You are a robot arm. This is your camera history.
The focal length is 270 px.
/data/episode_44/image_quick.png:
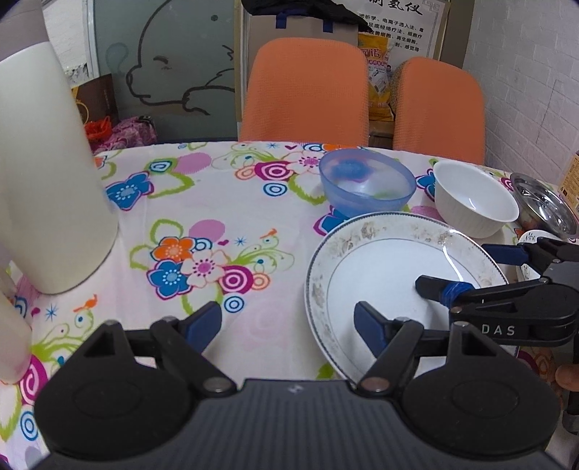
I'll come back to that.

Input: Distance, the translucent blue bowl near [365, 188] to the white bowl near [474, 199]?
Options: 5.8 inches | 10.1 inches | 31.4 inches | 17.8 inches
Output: 5.8 inches
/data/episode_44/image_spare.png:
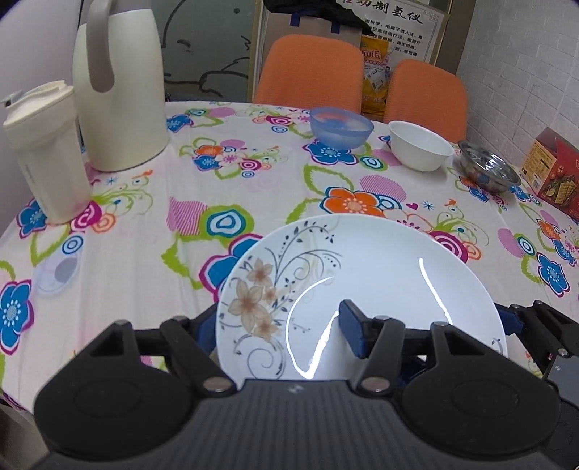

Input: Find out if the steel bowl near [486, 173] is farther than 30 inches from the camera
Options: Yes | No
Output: No
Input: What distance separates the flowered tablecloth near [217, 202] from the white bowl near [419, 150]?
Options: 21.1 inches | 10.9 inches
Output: 10.9 inches
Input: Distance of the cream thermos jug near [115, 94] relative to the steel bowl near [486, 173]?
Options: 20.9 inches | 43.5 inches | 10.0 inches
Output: 20.9 inches
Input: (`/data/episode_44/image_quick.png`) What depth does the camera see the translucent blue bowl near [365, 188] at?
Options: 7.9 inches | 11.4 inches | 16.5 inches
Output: 11.4 inches
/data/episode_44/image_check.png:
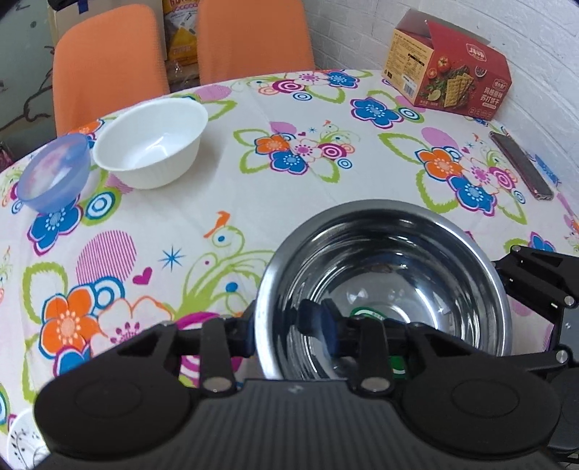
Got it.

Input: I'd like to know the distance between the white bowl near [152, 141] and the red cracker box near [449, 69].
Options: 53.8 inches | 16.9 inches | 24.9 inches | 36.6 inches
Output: 16.9 inches
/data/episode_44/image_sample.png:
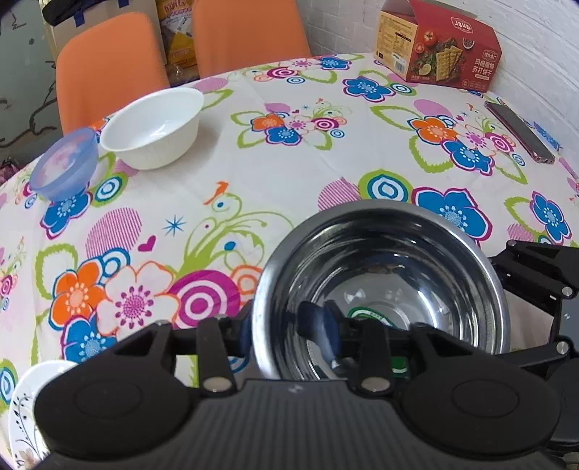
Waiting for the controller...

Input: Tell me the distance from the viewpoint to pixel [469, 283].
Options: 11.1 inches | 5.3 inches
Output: 5.3 inches
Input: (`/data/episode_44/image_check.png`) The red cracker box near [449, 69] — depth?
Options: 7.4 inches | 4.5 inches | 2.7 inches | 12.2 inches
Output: 12.2 inches
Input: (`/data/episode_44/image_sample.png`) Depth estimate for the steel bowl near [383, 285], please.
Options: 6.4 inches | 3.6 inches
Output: 6.4 inches
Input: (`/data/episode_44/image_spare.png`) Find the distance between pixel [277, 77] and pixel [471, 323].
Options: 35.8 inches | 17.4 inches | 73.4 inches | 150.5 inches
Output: 35.8 inches
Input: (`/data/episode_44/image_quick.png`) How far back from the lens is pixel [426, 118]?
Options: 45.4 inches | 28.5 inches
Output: 28.5 inches
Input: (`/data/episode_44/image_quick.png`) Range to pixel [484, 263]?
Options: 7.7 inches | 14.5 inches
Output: 7.7 inches
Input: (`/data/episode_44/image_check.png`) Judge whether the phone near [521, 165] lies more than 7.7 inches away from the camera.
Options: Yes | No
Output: Yes
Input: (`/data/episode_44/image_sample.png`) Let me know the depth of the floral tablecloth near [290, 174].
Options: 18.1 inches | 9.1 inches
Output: 9.1 inches
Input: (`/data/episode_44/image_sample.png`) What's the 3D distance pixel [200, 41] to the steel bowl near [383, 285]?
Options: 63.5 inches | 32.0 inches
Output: 32.0 inches
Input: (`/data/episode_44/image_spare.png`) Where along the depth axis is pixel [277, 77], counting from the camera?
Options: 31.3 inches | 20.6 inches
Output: 31.3 inches
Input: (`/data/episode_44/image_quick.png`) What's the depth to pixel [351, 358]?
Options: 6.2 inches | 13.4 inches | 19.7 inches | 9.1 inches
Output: 6.2 inches
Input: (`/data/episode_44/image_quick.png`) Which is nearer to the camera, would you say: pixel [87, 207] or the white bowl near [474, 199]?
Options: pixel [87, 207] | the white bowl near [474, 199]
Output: pixel [87, 207]
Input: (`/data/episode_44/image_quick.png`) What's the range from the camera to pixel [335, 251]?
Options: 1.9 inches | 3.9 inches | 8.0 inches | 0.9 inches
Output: 8.0 inches
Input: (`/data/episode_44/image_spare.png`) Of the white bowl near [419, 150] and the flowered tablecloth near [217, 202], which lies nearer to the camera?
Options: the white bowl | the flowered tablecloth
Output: the flowered tablecloth
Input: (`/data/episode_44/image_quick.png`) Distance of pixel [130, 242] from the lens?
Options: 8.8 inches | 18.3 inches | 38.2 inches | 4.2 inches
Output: 8.8 inches
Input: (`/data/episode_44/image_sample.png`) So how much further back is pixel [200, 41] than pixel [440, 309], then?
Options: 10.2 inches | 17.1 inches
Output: 17.1 inches
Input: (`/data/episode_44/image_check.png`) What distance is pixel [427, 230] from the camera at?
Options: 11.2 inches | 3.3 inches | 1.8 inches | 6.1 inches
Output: 6.1 inches
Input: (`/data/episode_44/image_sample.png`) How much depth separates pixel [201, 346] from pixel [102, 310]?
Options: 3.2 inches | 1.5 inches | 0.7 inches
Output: 3.2 inches
